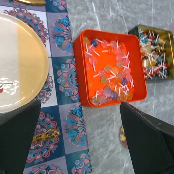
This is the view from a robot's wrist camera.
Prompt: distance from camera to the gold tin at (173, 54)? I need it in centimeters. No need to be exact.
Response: About 49 centimeters

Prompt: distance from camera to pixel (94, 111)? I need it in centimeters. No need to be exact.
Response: About 38 centimeters

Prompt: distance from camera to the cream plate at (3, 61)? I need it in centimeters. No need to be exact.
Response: About 29 centimeters

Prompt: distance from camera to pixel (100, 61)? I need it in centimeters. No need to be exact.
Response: About 40 centimeters

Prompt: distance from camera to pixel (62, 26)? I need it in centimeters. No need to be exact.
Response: About 36 centimeters

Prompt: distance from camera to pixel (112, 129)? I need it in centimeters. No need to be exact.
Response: About 39 centimeters

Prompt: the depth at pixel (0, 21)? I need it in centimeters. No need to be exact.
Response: About 29 centimeters

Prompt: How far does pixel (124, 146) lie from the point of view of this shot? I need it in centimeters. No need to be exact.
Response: About 40 centimeters

